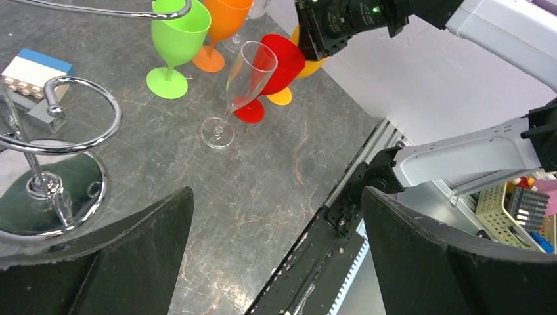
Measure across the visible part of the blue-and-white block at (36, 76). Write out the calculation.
True size ~ 6.4 cm
Opposite edges: (30, 94), (44, 55)
Size in pixels = sqrt((44 - 30)**2 + (94 - 55)**2) = 41 px
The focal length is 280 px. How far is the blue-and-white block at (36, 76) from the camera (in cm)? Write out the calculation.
Distance = focal length * true size / size in pixels = 280 * 6.4 / 41 = 43.7 cm
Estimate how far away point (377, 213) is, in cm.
12.5
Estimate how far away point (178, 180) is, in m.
0.471
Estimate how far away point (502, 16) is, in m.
0.307
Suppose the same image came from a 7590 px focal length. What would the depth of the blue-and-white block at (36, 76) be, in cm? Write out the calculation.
Distance = focal length * true size / size in pixels = 7590 * 6.4 / 41 = 1184.8 cm
